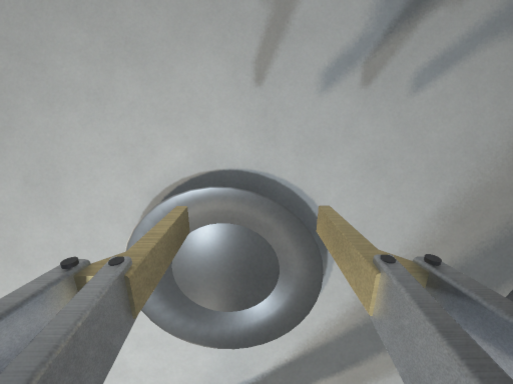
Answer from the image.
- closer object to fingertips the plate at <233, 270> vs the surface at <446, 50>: plate
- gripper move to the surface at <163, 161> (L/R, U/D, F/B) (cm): left by 10.1 / up by 1.8 / forward by 12.0
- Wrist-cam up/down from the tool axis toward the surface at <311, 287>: down
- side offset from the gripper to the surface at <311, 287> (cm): right by 7.4
